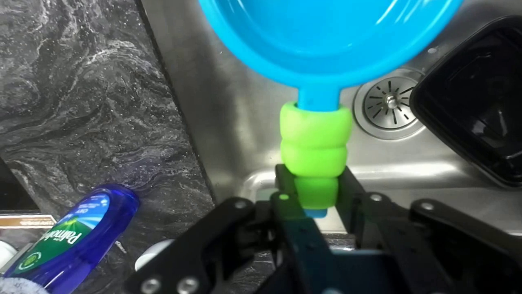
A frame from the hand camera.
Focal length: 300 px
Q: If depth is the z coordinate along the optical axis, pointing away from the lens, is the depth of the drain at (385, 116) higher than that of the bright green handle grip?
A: yes
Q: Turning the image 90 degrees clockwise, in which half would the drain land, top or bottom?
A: bottom
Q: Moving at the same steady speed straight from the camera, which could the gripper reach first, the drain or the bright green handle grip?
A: the bright green handle grip
